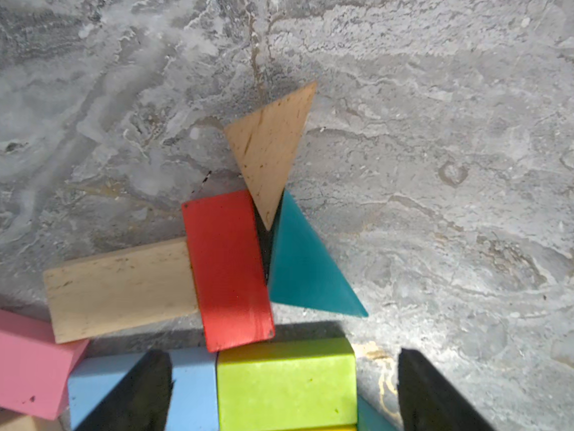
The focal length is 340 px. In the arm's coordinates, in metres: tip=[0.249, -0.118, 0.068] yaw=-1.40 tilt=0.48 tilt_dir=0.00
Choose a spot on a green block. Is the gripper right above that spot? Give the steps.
Green block: at (287, 385)
Where the gripper would land: (275, 304)
Gap right in the picture ≈ 0.004 m
Gap up in the picture ≈ -0.033 m
Picture right, in the arm's axes = (cos(yaw), sin(yaw)) = (cos(-1.40), sin(-1.40)) = (0.170, -0.985)
Picture up, in the arm's axes = (-sin(yaw), cos(yaw)) = (0.985, 0.170)
Move = gap right × picture right + gap up × picture up = 0.004 × (0.170, -0.985) + (-0.033) × (0.985, 0.170) = (-0.032, -0.010) m
Target = tip + move = (0.249, -0.118) + (-0.032, -0.010) = (0.217, -0.128) m
Length of the move = √((-0.032)² + (-0.010)²) = 0.034 m
Lined up (within 0.02 m)? 0.034 ≥ 0.02, so no
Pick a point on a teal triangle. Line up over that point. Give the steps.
Teal triangle: at (307, 282)
Where the gripper would land: (275, 304)
Gap right in the picture ≈ 0.012 m
Gap up in the picture ≈ 0.012 m
Picture right, in the arm's axes = (cos(yaw), sin(yaw)) = (cos(-1.40), sin(-1.40)) = (0.170, -0.985)
Picture up, in the arm's axes = (-sin(yaw), cos(yaw)) = (0.985, 0.170)
Move = gap right × picture right + gap up × picture up = 0.012 × (0.170, -0.985) + 0.012 × (0.985, 0.170) = (0.014, -0.010) m
Target = tip + move = (0.249, -0.118) + (0.014, -0.010) = (0.263, -0.128) m
Length of the move = √(0.014² + (-0.010)²) = 0.017 m
Already lined up (within 0.02 m)? 0.017 < 0.02, so yes
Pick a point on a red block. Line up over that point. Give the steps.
Red block: at (220, 218)
Where the gripper would land: (275, 304)
Gap right in the picture ≈ -0.023 m
Gap up in the picture ≈ 0.035 m
Picture right, in the arm's axes = (cos(yaw), sin(yaw)) = (cos(-1.40), sin(-1.40)) = (0.170, -0.985)
Picture up, in the arm's axes = (-sin(yaw), cos(yaw)) = (0.985, 0.170)
Move = gap right × picture right + gap up × picture up = -0.023 × (0.170, -0.985) + 0.035 × (0.985, 0.170) = (0.031, 0.029) m
Target = tip + move = (0.249, -0.118) + (0.031, 0.029) = (0.280, -0.089) m
Length of the move = √(0.031² + 0.029²) = 0.042 m
Already lined up (within 0.02 m)? 0.042 ≥ 0.02, so no
